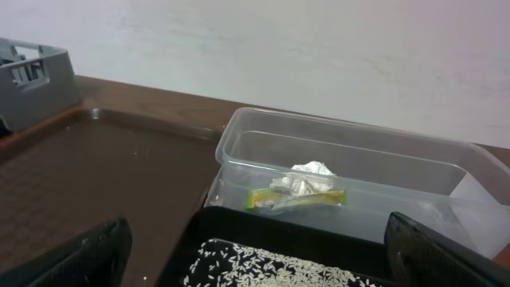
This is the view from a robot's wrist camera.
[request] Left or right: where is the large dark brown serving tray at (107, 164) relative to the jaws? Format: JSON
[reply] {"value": "left"}
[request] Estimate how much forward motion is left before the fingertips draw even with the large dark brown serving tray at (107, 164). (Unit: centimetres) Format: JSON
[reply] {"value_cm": 25.0}
